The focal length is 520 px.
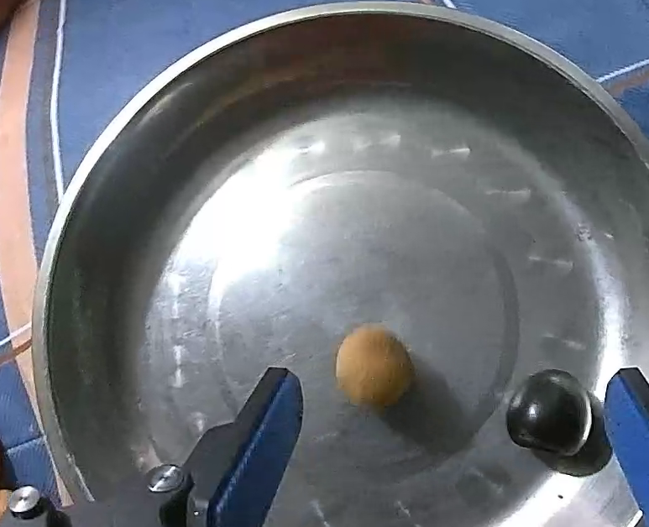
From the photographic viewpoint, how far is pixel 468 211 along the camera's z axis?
0.611 ft

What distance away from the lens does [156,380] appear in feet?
0.623

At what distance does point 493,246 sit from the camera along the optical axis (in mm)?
181

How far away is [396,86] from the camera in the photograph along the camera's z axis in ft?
0.646

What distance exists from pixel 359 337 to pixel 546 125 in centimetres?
10.4

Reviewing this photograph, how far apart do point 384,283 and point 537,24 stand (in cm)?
14.0

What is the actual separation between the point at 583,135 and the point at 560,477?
12.2 centimetres

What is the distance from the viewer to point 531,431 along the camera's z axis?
0.472ft

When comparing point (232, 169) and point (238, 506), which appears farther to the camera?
point (232, 169)

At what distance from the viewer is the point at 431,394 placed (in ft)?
0.560

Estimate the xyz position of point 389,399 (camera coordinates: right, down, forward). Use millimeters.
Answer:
(20, 44, 161)

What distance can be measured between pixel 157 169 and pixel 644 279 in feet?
0.615

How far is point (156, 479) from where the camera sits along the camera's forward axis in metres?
0.077

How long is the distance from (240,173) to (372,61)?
0.069 meters

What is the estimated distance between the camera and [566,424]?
140 millimetres

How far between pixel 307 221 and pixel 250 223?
23 mm

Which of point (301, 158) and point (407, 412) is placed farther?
point (301, 158)

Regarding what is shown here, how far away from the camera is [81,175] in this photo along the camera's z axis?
18.4 cm

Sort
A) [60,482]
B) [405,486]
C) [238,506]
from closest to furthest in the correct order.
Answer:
[238,506] → [405,486] → [60,482]

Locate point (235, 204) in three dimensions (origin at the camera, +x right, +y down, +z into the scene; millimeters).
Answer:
(-36, -23, 204)

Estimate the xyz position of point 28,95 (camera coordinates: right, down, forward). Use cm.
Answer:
(-17.3, -8.9, 24.6)

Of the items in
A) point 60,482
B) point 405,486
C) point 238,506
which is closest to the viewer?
point 238,506
